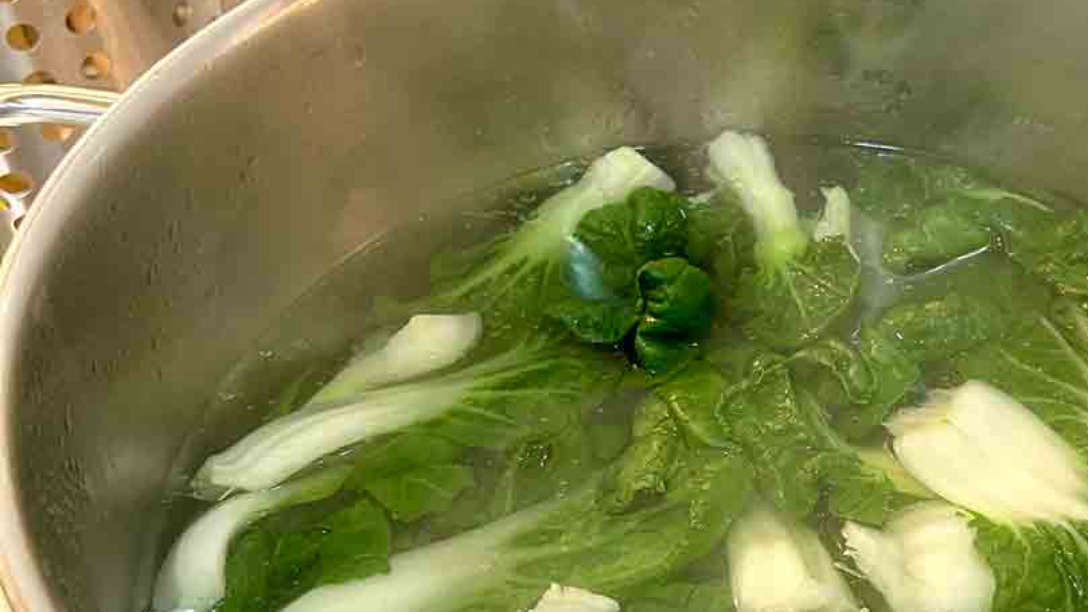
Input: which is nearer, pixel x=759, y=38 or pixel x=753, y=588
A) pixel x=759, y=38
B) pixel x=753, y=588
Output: B) pixel x=753, y=588
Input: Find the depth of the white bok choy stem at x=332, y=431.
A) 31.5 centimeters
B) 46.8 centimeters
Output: B) 46.8 centimeters
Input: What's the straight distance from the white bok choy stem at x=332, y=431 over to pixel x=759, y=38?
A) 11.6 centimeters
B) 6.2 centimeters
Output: A) 11.6 centimeters
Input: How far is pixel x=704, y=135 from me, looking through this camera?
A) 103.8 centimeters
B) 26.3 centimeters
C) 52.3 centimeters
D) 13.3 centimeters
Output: C) 52.3 centimeters
